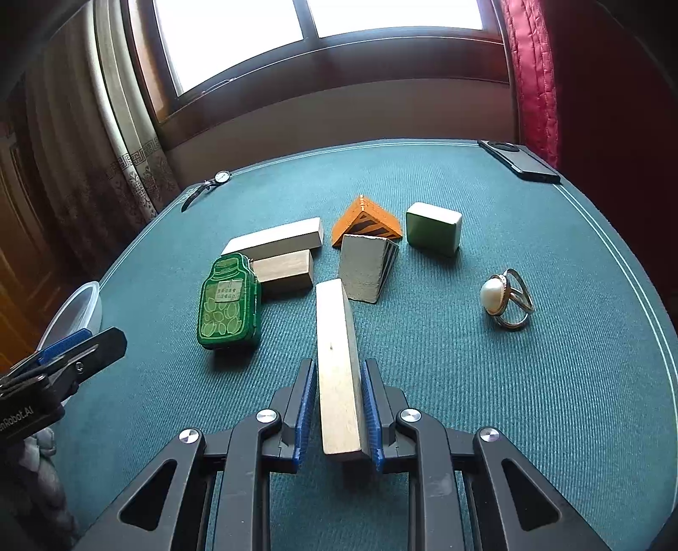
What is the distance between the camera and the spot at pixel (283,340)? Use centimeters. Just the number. 16.2
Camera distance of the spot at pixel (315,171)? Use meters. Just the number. 0.358
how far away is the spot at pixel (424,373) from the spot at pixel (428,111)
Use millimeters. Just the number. 618
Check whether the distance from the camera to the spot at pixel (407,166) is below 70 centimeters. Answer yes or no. yes
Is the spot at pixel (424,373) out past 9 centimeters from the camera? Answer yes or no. yes
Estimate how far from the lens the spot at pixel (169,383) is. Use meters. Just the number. 0.154
